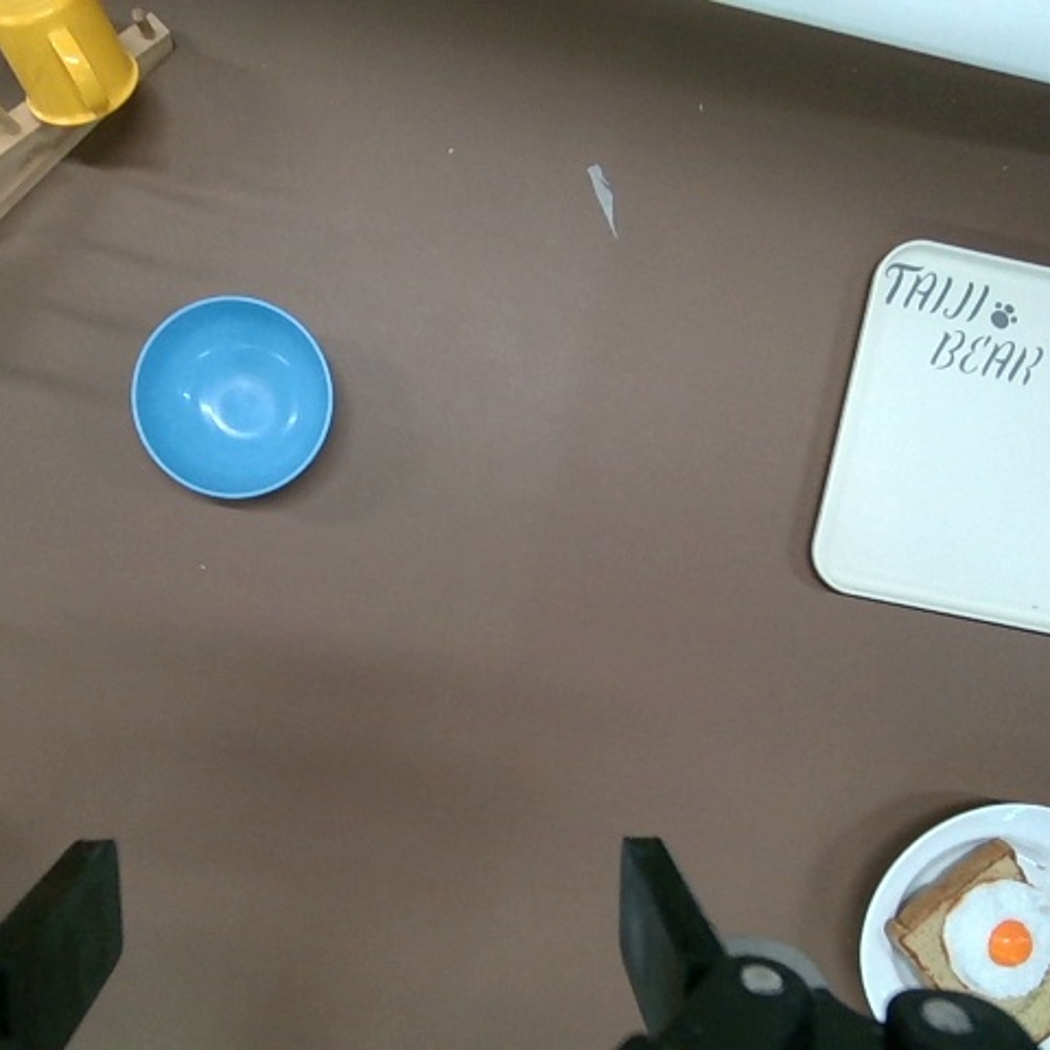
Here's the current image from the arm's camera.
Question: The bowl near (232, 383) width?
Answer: 13.4cm

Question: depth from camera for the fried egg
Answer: 62.0cm

